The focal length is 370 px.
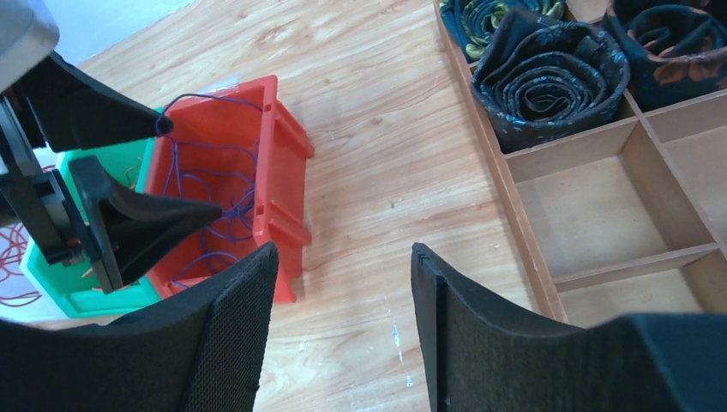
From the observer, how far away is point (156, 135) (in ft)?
0.927

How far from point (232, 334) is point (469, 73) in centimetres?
25.3

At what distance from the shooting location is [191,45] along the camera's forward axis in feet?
1.650

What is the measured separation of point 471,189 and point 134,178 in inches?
14.03

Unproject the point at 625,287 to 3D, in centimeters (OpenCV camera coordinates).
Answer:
(16.9, 5.4, 23.3)

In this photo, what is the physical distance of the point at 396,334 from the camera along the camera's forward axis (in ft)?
0.898

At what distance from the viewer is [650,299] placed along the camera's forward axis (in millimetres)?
226

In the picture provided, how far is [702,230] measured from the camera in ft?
0.644

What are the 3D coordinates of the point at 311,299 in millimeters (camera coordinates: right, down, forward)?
(-40, 80, 307)

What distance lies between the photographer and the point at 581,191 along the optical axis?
26.2 cm

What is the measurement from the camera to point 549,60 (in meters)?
0.263

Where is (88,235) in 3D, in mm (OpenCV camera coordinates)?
(-140, 16, 188)

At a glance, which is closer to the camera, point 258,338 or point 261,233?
point 258,338

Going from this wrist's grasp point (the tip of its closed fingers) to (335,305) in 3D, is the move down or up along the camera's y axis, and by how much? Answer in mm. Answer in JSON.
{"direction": "down", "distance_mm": 62}

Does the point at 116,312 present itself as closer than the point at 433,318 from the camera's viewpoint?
No

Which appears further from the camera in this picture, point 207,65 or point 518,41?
point 207,65

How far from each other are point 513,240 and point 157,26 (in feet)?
1.926

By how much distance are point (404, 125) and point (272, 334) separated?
0.216 metres

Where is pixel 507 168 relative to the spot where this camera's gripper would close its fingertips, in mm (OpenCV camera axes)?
(102, -42, 91)

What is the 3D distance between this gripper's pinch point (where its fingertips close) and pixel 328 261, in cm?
16.9

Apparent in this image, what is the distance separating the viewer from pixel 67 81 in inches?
8.36

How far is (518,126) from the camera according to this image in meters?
0.225

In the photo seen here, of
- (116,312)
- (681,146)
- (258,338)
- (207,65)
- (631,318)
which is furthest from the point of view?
(207,65)

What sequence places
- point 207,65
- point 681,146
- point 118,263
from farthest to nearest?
1. point 207,65
2. point 681,146
3. point 118,263

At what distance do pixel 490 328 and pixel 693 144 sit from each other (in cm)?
28.2

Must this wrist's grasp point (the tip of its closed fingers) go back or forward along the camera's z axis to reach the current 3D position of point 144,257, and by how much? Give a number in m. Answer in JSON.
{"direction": "forward", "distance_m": 0.076}

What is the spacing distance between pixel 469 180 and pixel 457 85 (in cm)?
9.6
